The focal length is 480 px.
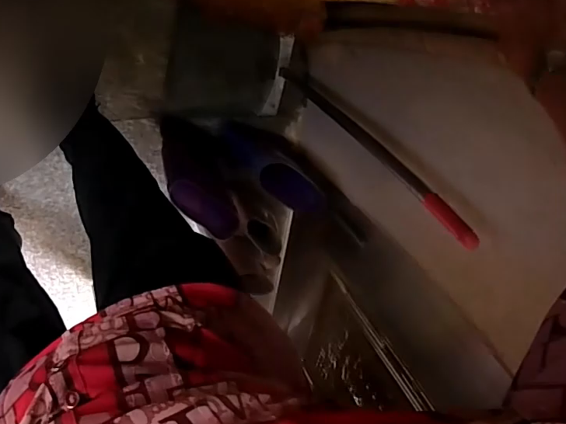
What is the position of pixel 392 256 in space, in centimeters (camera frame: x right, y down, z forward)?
(22.6, 8.8, 97.1)

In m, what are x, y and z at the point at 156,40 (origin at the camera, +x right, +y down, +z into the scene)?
(-0.249, -0.364, 0.932)

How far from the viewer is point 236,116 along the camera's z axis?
1095 millimetres

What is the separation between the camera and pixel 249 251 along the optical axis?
3.914 feet

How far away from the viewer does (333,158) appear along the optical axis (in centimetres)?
111.1

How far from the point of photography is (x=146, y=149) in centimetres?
106.8

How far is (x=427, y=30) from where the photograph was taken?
722 millimetres

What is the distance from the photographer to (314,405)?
240 mm

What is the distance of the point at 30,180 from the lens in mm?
967

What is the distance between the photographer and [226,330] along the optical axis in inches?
14.87

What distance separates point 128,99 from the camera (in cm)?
98.1

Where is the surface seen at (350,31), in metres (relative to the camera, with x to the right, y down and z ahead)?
(0.141, -0.356, 0.893)
